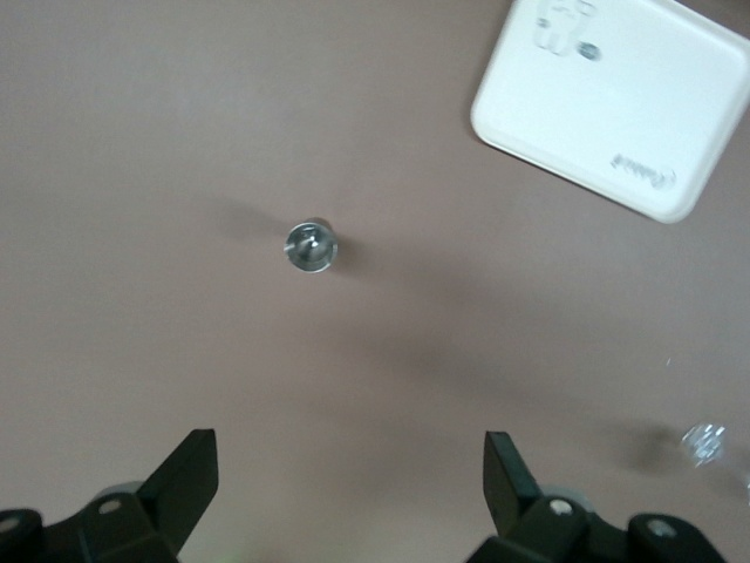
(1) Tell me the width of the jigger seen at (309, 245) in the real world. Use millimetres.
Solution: 49 mm
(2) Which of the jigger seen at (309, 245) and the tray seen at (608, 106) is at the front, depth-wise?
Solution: the jigger
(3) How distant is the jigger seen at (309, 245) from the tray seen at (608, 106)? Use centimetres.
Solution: 39.6 cm
